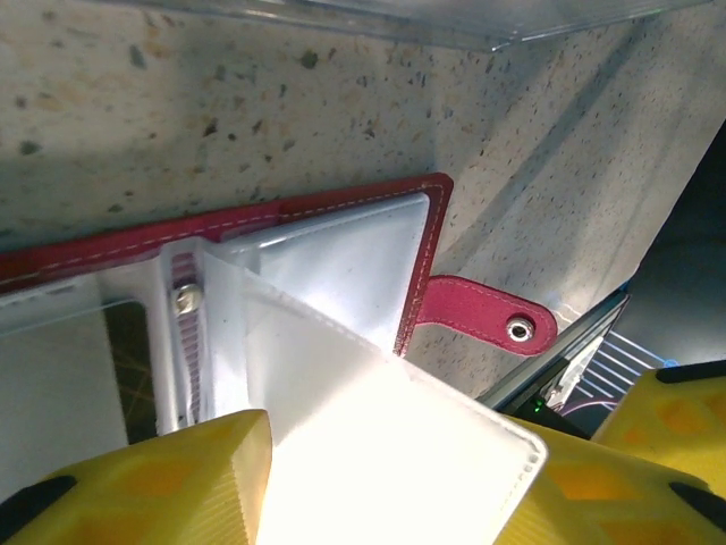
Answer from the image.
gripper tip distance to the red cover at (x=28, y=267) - 7 cm.
